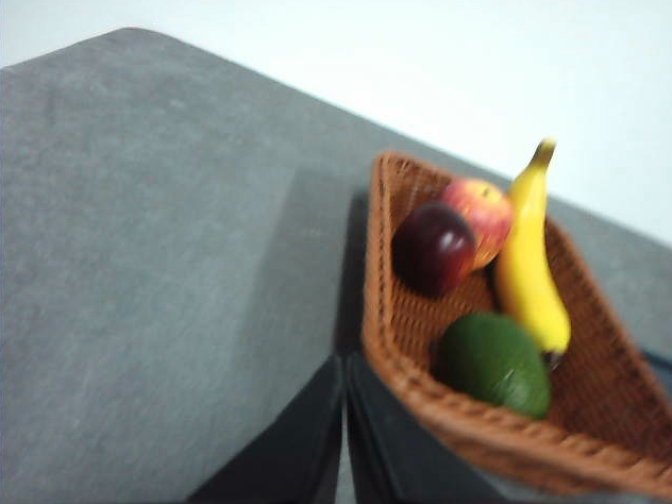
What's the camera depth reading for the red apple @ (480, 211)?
383 mm.
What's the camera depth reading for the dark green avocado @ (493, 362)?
258 mm.
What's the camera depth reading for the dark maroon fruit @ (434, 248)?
342 mm.
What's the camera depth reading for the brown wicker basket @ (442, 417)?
215 mm.
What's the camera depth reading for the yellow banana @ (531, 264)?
382 mm.
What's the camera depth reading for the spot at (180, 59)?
618 mm.
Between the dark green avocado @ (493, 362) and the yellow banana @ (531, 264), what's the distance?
151 mm.
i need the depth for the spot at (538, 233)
404 mm.
